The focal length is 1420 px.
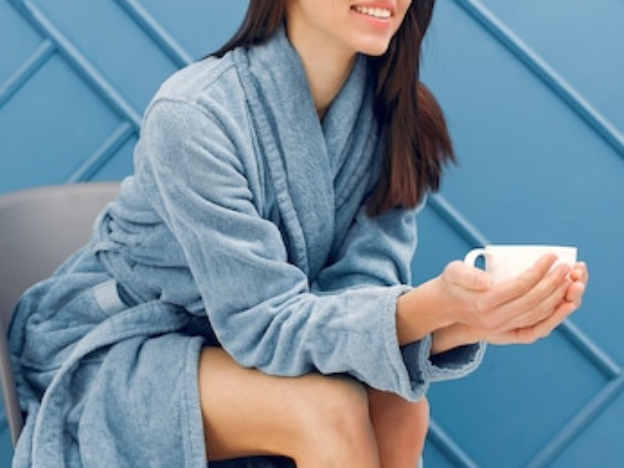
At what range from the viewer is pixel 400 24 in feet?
6.01

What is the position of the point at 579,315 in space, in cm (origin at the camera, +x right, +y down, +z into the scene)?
(45, 14, 238)

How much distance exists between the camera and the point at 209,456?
5.51ft

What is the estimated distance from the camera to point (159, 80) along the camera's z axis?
2.30 metres

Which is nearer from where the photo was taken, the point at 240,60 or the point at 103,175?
the point at 240,60

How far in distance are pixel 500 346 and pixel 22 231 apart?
838 mm

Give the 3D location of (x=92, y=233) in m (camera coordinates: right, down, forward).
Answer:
(-0.31, 0.00, 2.03)

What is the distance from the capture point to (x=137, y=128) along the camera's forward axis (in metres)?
2.30

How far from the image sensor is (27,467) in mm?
1659

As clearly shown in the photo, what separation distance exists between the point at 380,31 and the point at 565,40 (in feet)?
2.19

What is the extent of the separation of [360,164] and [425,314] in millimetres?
335

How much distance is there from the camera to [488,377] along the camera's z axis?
2.39 meters

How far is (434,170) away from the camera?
189 centimetres

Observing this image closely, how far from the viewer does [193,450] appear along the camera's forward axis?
162cm

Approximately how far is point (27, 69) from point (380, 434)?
2.97 feet

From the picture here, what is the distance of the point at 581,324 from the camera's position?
2377 millimetres

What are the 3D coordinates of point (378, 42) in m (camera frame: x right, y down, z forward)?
(0.08, -0.24, 1.77)

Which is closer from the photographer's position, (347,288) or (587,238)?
(347,288)

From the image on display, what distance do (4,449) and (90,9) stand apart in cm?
73

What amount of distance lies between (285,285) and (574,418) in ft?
2.96

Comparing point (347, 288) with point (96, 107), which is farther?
point (96, 107)
